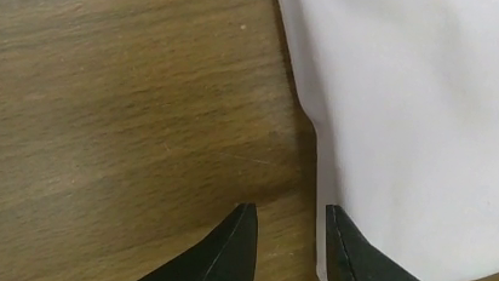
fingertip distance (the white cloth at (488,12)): 9.2 cm
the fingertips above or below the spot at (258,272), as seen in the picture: above
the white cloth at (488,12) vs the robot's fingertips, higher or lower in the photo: higher
